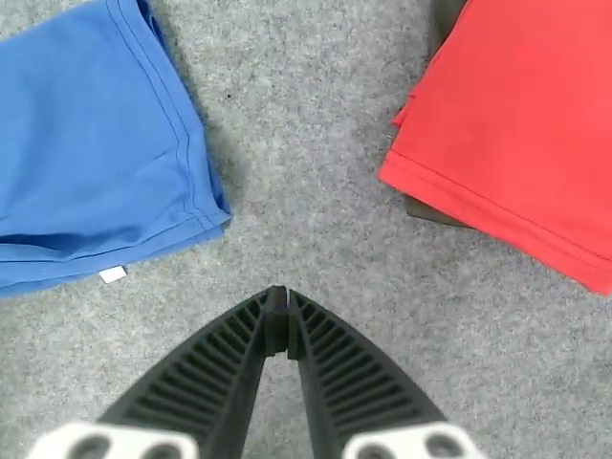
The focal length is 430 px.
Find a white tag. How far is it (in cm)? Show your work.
Position in the image: (111, 274)
Opposite edges: (102, 277), (124, 270)
Size in the image = √((124 − 102)² + (277 − 270)²) = 23 px
Physical size ≈ 1.4 cm
Depth = focal length × physical size ÷ size in the image = 430 × 1.4 ÷ 23 = 26.2 cm
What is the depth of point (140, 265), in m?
0.272
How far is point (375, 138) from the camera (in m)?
0.269
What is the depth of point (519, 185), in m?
0.239
